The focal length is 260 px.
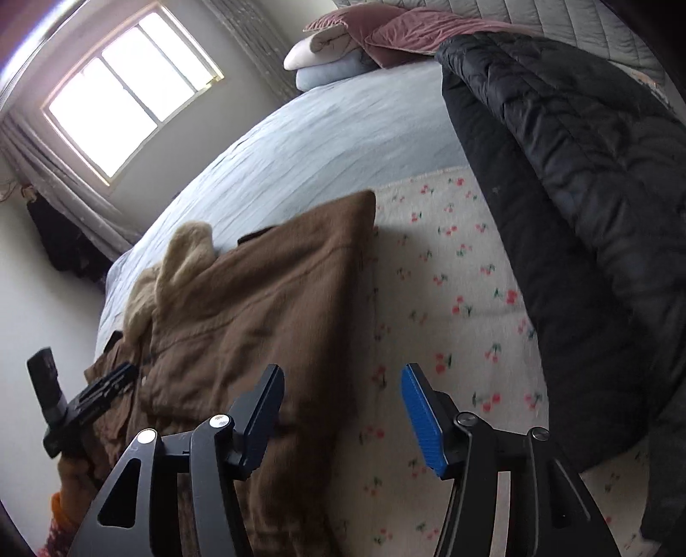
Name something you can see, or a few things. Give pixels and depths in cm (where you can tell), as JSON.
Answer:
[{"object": "black quilted coat", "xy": [579, 180]}, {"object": "window", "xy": [128, 90]}, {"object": "cherry-print blanket", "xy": [432, 274], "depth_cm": 19.7}]

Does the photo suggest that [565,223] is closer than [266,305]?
Yes

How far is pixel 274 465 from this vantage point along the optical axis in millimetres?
131

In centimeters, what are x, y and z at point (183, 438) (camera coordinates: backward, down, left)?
(-6.4, 4.5, 5.2)

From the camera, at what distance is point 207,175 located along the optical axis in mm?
889

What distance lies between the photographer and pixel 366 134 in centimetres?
40.3

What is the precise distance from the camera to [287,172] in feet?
1.49

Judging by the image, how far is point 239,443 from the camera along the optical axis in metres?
0.07

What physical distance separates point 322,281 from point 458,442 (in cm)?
14.8

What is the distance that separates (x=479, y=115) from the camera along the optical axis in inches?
8.56

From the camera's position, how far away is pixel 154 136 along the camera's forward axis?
1451 millimetres

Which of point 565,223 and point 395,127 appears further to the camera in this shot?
point 395,127

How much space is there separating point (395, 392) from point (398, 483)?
0.06 metres

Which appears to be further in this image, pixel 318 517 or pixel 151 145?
pixel 151 145

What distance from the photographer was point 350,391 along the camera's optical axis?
177mm

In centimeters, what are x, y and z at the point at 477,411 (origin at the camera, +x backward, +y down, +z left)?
(-13.2, 6.8, -7.8)

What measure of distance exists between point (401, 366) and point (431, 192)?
0.18m

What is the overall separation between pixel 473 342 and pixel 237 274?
0.24 m
